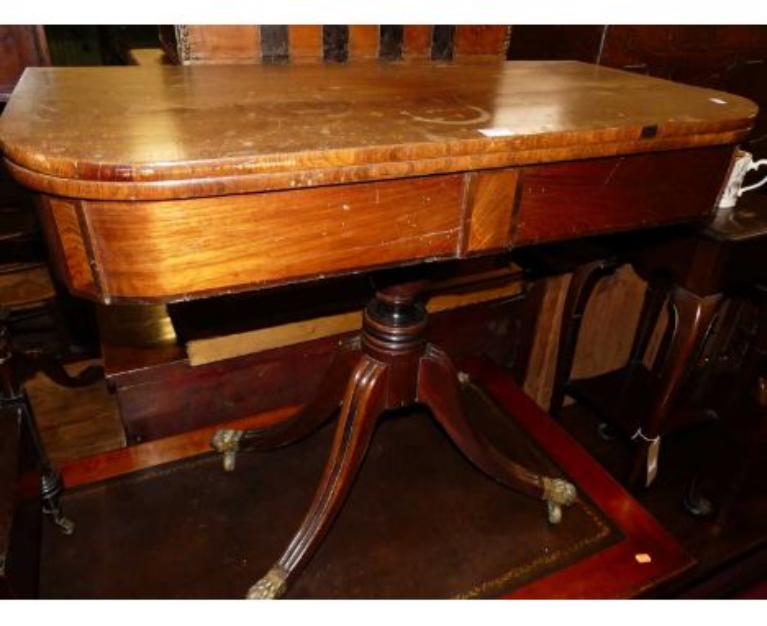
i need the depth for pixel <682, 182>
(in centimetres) 97.8 centimetres
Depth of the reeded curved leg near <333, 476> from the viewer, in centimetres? 107.8 centimetres
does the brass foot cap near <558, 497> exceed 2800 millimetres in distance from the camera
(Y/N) N
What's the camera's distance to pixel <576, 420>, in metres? 1.793 metres
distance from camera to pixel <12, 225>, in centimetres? 149.6 centimetres
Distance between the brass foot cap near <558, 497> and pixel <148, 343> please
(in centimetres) 68.9 centimetres
